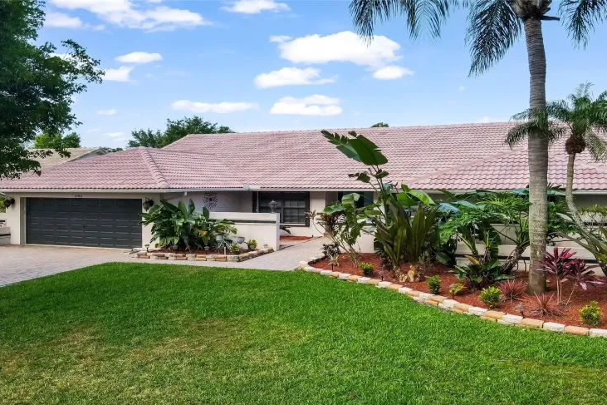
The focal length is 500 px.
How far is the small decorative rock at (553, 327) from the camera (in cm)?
744.1
